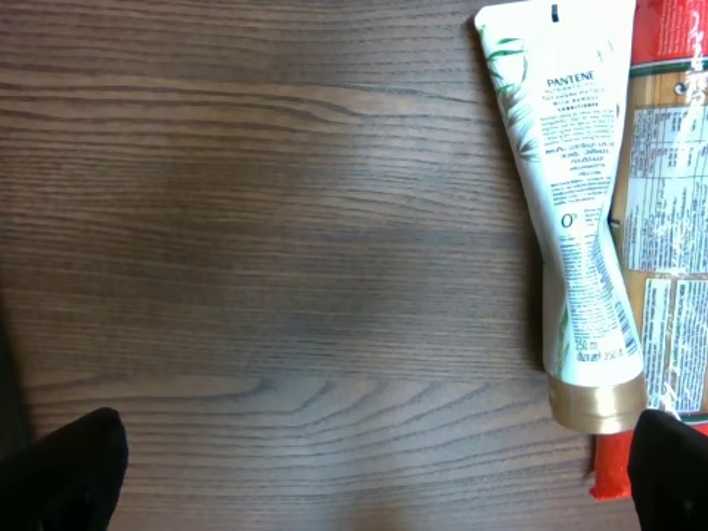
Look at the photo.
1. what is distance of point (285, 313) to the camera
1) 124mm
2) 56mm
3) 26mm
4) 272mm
4
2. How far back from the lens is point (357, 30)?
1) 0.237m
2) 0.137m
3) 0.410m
1
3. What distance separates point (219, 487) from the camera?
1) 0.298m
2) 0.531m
1
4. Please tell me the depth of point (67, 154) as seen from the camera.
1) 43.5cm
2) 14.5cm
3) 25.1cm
3
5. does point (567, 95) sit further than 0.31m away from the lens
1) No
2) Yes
1
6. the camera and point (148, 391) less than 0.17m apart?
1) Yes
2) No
2
